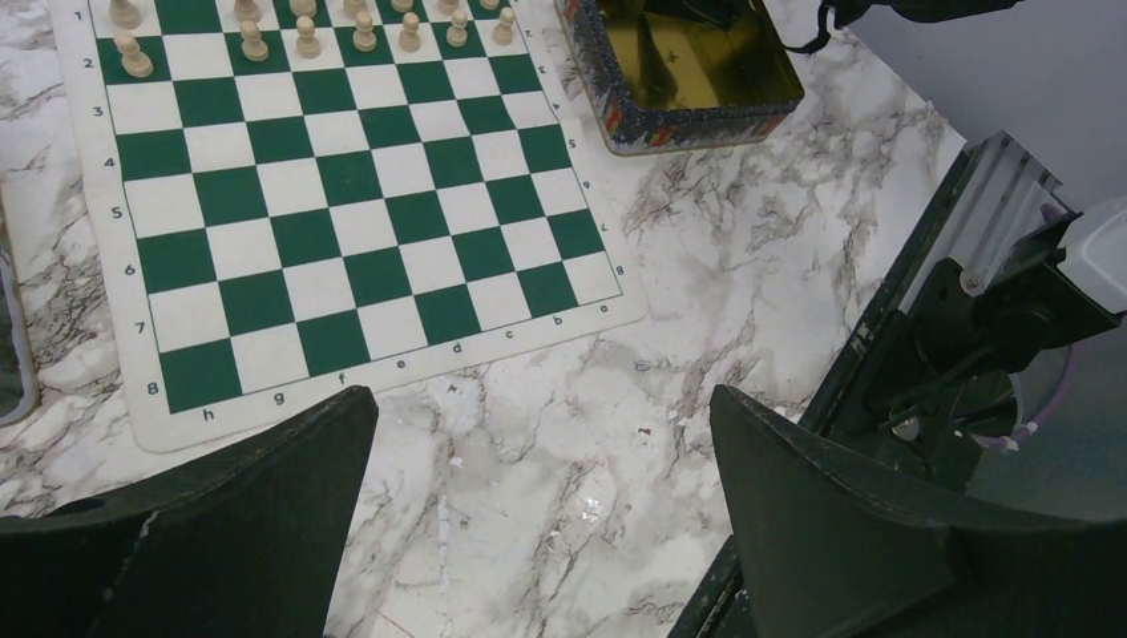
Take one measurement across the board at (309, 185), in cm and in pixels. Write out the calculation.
Real size ~ 33.1 cm
Opposite edges: (96, 228), (578, 131)
Apparent size = sqrt((578 - 96)**2 + (228 - 131)**2) = 492 px
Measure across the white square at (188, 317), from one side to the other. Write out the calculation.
Real size ~ 3.5 cm
Opposite edges: (182, 288), (194, 344)
Apparent size = sqrt((194 - 182)**2 + (344 - 288)**2) = 57 px
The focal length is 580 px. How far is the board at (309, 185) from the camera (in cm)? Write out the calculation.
Depth = focal length * real size / apparent size = 580 * 33.1 / 492 = 39.0 cm
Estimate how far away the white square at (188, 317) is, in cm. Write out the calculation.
Depth = focal length * real size / apparent size = 580 * 3.5 / 57 = 35.6 cm
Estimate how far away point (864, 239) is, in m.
0.534
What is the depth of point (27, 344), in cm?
30.8
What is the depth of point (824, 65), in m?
0.595
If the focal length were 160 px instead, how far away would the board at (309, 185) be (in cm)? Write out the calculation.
Depth = focal length * real size / apparent size = 160 * 33.1 / 492 = 10.8 cm
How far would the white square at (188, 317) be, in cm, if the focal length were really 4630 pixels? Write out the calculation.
Depth = focal length * real size / apparent size = 4630 * 3.5 / 57 = 284.3 cm
